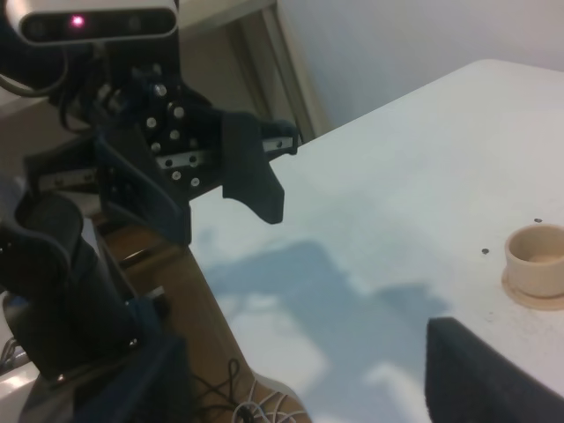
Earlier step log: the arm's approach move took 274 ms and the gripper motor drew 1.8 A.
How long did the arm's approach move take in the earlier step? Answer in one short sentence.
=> The approach move took 274 ms.
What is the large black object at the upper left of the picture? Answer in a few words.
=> A robot arm with a gripper
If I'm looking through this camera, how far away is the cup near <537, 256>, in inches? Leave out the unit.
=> 18.3
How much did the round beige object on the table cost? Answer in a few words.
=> Can't tell from the photo
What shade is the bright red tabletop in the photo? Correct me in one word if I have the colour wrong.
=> White
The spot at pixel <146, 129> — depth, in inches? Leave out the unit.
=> 11.2
